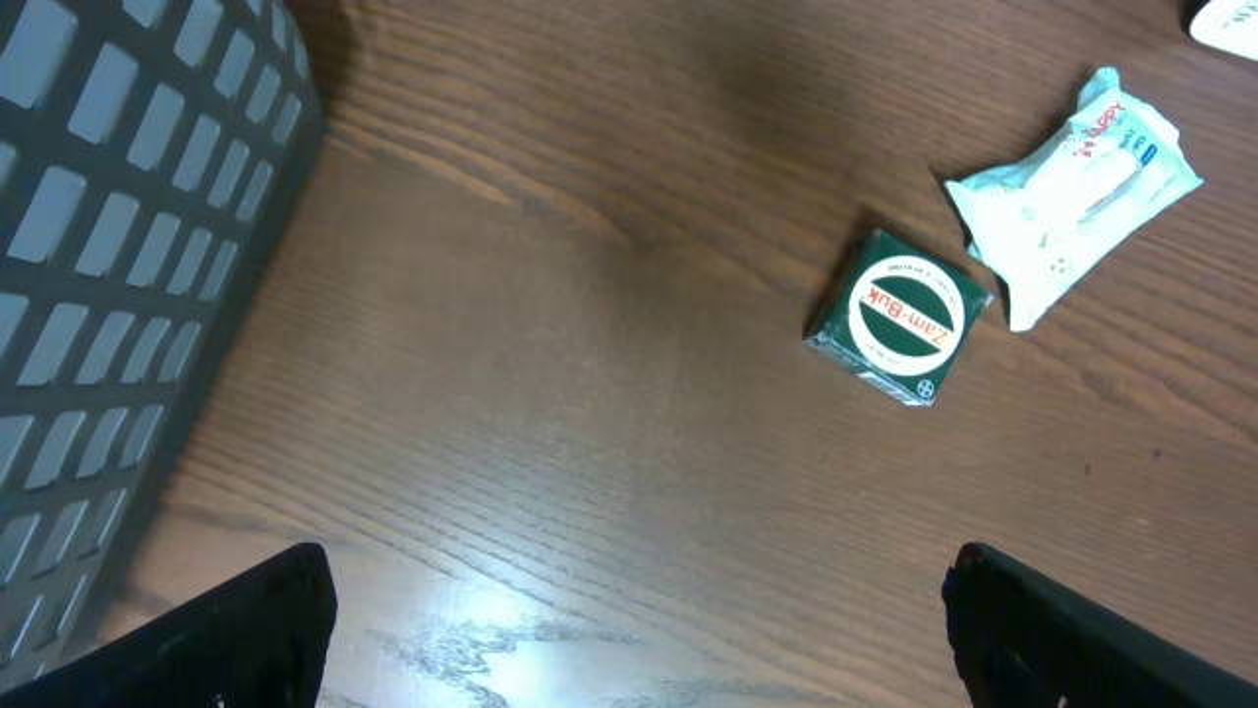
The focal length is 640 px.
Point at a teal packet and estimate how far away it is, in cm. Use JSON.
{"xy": [897, 321], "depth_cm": 29.6}
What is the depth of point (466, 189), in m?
0.318
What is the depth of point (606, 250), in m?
0.319
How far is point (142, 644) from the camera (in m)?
0.064
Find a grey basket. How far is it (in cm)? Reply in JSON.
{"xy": [164, 118], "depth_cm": 19.6}
